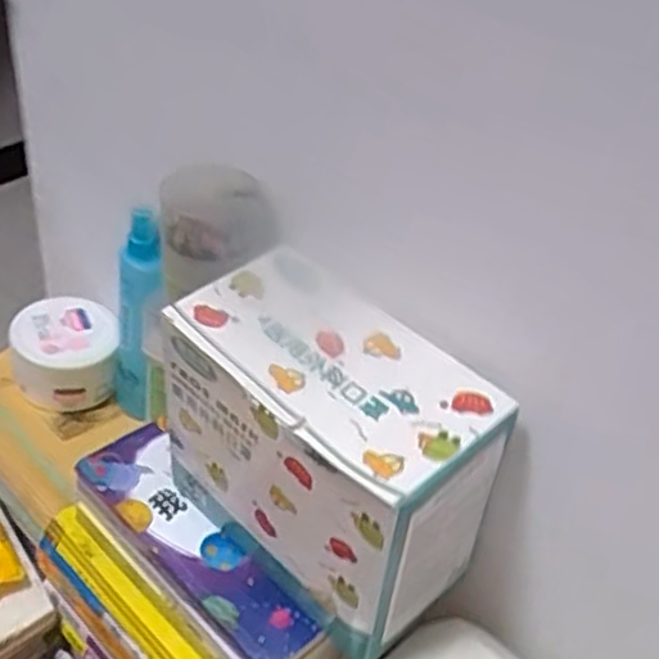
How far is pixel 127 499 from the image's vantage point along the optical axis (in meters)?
0.57

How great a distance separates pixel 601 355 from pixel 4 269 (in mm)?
1858

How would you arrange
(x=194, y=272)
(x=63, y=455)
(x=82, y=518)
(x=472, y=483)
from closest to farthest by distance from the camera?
(x=472, y=483), (x=194, y=272), (x=82, y=518), (x=63, y=455)

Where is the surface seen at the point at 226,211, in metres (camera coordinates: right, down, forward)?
(-0.066, -0.076, 0.539)

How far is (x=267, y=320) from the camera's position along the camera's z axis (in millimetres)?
490

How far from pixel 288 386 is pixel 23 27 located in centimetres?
43.0

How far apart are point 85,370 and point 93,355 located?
0.051ft

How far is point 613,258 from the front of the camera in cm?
34.0

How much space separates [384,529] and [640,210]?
0.20m

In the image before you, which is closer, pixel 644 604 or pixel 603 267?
pixel 603 267

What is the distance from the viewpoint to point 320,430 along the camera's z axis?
0.44m

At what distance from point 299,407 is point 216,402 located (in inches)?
2.42

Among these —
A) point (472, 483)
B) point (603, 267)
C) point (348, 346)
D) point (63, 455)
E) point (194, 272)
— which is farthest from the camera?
point (63, 455)

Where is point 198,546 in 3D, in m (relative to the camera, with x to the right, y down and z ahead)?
(-0.087, 0.144, 0.553)

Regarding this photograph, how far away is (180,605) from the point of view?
56.3 centimetres

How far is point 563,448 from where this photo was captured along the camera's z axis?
45.1 cm

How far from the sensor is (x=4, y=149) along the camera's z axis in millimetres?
1976

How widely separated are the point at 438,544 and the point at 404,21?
26.9 centimetres

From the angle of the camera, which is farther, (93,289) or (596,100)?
(93,289)

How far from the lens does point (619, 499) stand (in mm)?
445

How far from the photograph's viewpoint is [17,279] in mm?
2001

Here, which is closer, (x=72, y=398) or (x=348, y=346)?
(x=348, y=346)

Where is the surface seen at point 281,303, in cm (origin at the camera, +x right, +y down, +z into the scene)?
(-2.8, -1.5, 50.0)
